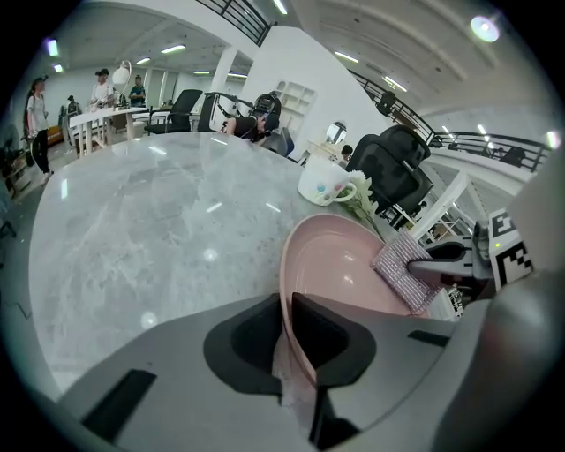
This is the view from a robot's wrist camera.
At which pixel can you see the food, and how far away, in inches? not visible
Point to a scrubber. 402,269
